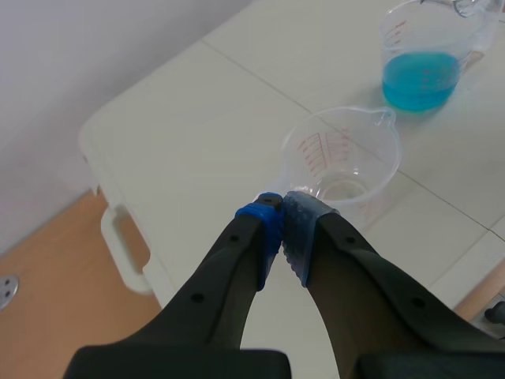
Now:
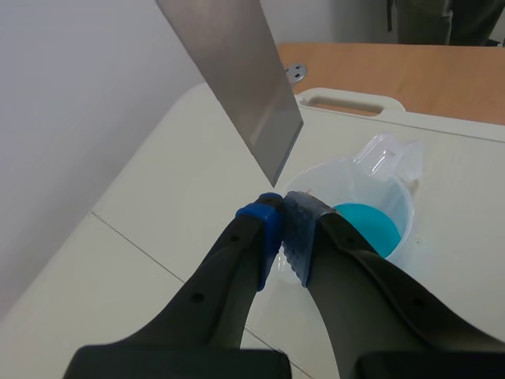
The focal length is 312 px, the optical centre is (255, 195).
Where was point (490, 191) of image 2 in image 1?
out of view
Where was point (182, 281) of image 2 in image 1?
[270, 90]
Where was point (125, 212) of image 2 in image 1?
[227, 42]
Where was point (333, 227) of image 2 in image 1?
on the gripper
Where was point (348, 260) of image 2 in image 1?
on the gripper
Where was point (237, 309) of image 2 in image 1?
on the gripper
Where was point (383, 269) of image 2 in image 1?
on the gripper
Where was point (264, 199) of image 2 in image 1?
on the gripper
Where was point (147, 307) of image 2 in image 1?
[238, 100]
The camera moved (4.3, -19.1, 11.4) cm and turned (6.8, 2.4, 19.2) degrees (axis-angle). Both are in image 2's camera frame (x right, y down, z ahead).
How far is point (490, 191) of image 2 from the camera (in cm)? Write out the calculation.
In image 1: out of view, so can't triangulate
Depth ≈ 26.1 cm
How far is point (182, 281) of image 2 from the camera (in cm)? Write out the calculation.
In image 1: (270, 90)
Lens distortion: small
Corrected for the turn = (270, 90) rotated by (-6.8, -2.4, -19.2) degrees = (229, 132)
Disparity in y = 132 − 281 = -149 px
Pixels from centre = 132 − 195 = -63 px
Depth = (focal length × move down − pixels from centre × move ahead) / disparity = (312 × (-19.1) − (-63) × 11.4) / (-149) = (-5959.2 − (-718.2)) / (-149) = -5241 / (-149) = 35.2 cm
